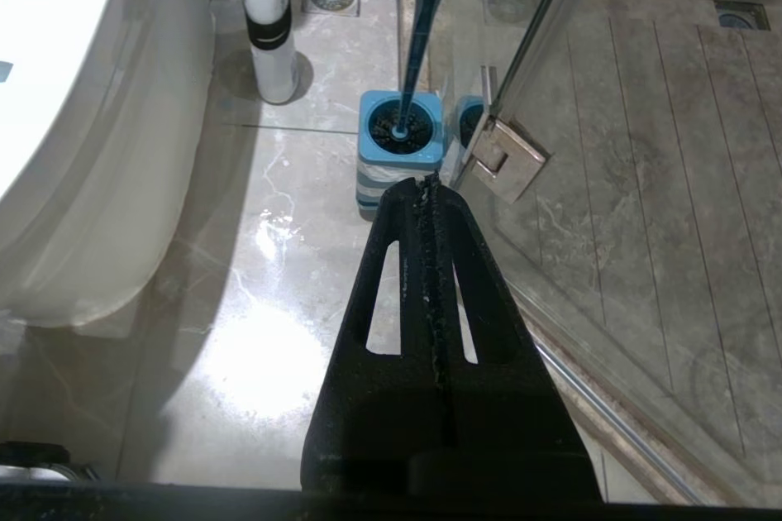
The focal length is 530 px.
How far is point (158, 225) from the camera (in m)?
0.70
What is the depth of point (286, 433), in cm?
66.0
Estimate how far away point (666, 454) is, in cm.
63.6
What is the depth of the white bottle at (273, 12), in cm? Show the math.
Physical span ~ 5.9 cm
Edges: (245, 17), (291, 10)
Apparent span = sqrt((291 - 245)**2 + (17 - 10)**2) = 47 px
Depth = focal length * physical span / apparent span = 530 * 5.9 / 47 = 66.5 cm
